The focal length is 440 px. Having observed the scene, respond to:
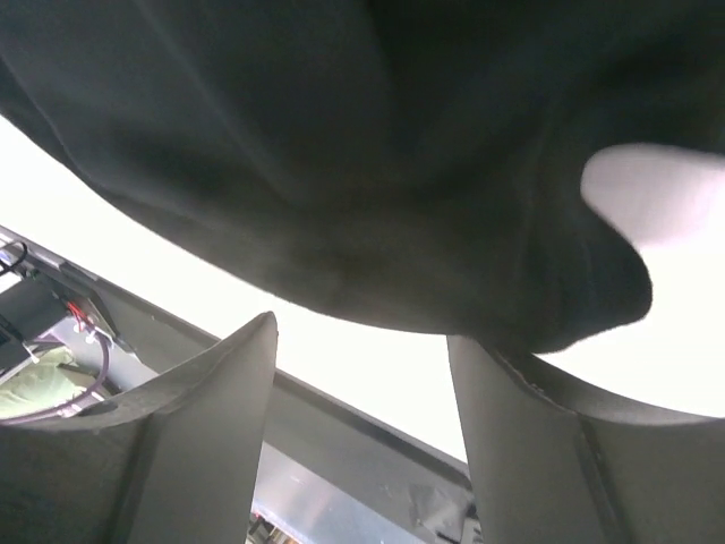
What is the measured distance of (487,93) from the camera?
0.107 m

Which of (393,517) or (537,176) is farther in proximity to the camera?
(393,517)

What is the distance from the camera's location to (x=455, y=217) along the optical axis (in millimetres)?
132

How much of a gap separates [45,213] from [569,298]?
468 mm

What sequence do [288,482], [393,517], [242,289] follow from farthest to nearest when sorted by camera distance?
[288,482] > [393,517] > [242,289]

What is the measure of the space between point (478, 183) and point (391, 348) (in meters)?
0.108

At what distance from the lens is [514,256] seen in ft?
0.429

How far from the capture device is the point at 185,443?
0.266ft

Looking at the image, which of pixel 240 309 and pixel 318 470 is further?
pixel 318 470

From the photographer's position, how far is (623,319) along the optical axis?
0.420ft

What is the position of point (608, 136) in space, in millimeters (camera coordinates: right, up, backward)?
(61, 35, -109)

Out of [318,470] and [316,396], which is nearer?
[316,396]

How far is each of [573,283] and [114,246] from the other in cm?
34.5

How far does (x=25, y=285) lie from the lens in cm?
48.4

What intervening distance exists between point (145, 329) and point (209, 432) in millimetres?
373

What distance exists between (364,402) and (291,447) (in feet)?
0.545

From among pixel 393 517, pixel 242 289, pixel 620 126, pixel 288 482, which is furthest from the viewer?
pixel 288 482

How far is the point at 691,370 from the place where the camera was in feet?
0.415

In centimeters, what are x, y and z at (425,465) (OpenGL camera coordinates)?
(3.6, -11.0, -25.9)

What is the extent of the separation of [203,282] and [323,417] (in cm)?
12.3

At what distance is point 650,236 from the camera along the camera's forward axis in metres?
0.112

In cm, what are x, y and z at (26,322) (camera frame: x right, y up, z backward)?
(-36.8, -4.8, -47.7)

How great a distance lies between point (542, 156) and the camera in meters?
0.115
